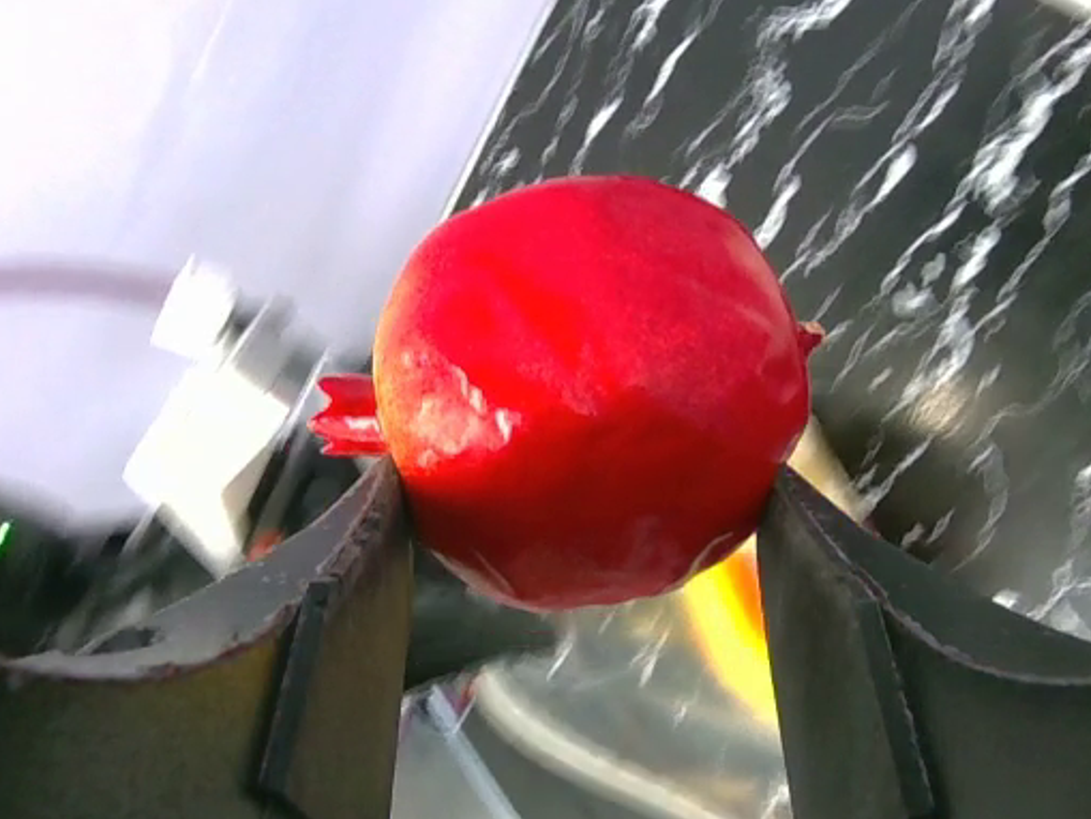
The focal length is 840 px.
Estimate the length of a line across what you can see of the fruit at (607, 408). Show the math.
Physical size: about 7.0 cm
Opposite edges: (427, 236), (745, 539)
Size in the image = sqrt((745 - 427)^2 + (539 - 236)^2) = 439 px
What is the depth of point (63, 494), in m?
0.744
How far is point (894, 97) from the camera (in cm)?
49.8
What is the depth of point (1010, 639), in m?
0.072
